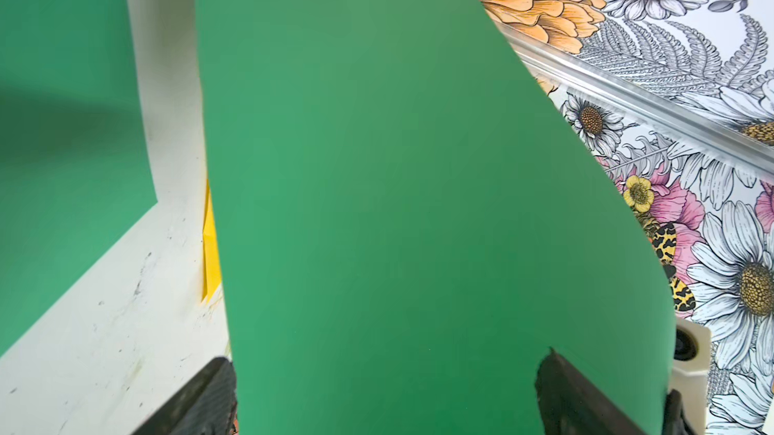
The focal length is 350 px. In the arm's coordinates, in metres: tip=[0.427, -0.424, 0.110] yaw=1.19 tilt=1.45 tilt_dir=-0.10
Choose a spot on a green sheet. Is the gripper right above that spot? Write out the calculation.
Green sheet: at (28, 173)
Spot straight below the gripper: (22, 228)
Error right in the image ≈ 0.014 m
Error up in the image ≈ 0.001 m
Image right, in the arm's axes = (cos(yaw), sin(yaw)) = (cos(1.19), sin(1.19)) = (0.372, 0.928)
Image up, in the arm's axes = (-sin(yaw), cos(yaw)) = (-0.928, 0.372)
Move = error right · image right + error up · image up = 0.014 · (0.372, 0.928) + 0.001 · (-0.928, 0.372) = (0.004, 0.013) m
Goal = tip + move = (0.427, -0.424) + (0.004, 0.013) = (0.431, -0.411) m
Length of the move = √(0.004² + 0.013²) = 0.014 m
Lined up (within 0.02 m)? 0.014 < 0.02, so yes
